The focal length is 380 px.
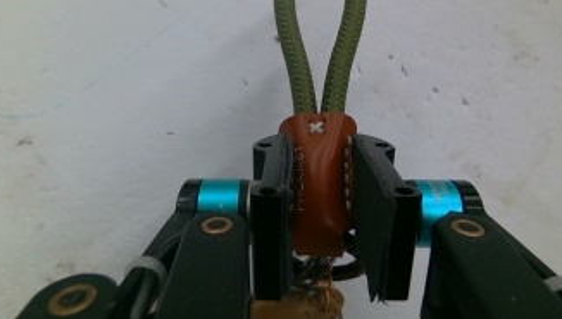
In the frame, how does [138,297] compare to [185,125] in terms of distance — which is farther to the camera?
[185,125]

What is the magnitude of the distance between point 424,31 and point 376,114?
52mm

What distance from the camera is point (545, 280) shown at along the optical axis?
63 mm

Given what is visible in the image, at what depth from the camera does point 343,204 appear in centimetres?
9.3

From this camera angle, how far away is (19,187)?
144 mm

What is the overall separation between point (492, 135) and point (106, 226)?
16.3 centimetres

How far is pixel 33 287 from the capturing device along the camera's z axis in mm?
134

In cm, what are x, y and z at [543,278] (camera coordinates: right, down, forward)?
(4.5, 2.0, 6.3)

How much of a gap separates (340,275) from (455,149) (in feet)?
0.301

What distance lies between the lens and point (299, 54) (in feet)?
0.347

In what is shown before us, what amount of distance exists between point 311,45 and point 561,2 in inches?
5.30

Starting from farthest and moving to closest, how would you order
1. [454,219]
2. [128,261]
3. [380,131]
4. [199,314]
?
[380,131] > [128,261] > [454,219] > [199,314]

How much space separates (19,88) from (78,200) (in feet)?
0.188

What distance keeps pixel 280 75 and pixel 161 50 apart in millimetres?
54

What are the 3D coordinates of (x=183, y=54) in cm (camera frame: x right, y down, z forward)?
(-4.3, -4.7, 16.6)

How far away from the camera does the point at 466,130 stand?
0.162m

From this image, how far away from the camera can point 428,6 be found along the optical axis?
182 millimetres

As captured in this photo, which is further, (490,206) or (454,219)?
(490,206)

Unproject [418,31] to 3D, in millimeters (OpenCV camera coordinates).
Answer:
(66, -61, 177)

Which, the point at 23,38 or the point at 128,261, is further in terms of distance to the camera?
the point at 23,38

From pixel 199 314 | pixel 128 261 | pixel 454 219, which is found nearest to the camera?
pixel 199 314

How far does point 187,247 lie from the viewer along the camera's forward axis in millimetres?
65

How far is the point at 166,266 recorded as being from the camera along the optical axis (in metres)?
0.072
